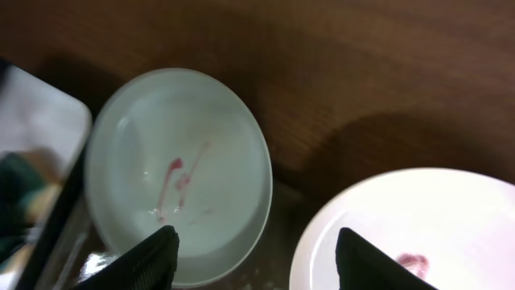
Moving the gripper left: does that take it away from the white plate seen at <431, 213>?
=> yep
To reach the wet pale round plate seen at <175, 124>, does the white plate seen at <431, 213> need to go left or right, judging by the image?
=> left
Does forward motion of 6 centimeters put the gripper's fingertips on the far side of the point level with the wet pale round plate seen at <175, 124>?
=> nope
